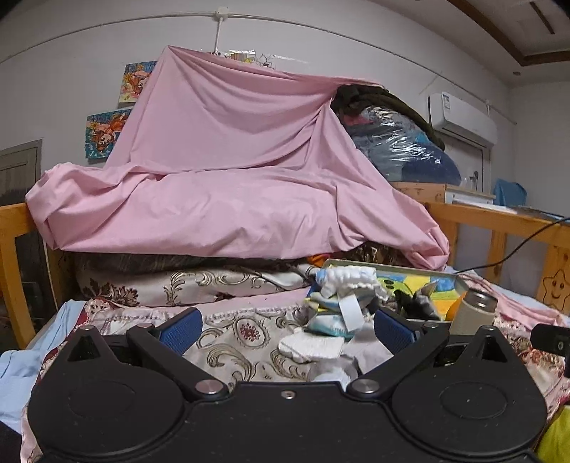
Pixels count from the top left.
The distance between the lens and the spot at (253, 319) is 48.1cm.
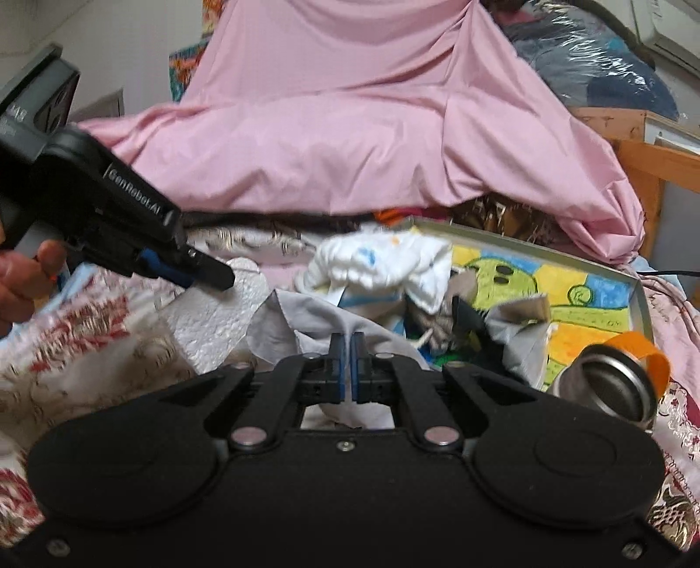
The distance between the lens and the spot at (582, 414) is 5.4cm.
